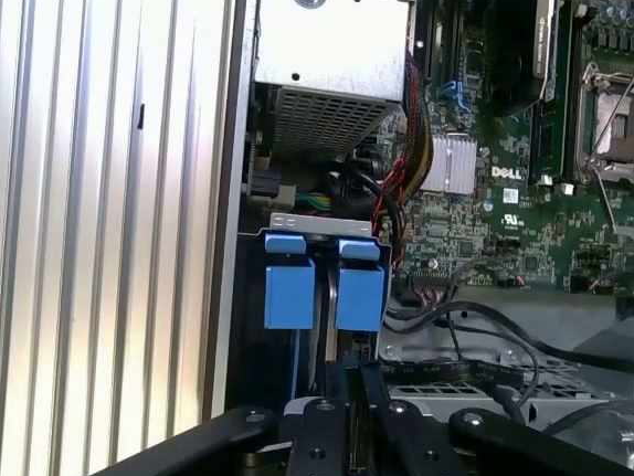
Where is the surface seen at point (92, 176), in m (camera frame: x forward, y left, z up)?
(0.317, 0.164, 0.045)

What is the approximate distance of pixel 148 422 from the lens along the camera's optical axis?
31.7 centimetres

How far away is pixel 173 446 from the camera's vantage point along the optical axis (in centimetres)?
9.1

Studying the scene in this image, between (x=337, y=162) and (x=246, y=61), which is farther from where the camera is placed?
(x=337, y=162)

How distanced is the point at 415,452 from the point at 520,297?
0.315m

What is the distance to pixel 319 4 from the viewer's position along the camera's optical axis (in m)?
0.178

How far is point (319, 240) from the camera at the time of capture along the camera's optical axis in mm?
192

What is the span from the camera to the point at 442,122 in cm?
33.9

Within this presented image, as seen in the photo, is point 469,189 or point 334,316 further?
point 469,189

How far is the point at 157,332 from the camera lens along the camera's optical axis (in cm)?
32.2

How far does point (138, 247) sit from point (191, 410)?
128mm

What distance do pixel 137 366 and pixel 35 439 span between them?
3.27 inches

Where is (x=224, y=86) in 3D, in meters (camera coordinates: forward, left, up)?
(0.339, 0.071, 0.117)

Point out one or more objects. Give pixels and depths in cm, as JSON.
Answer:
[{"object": "disk", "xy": [360, 298], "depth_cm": 18.6}]

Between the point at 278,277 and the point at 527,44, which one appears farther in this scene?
the point at 527,44

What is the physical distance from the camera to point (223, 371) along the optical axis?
166mm

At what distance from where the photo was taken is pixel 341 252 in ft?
0.600

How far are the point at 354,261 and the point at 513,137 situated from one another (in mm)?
230
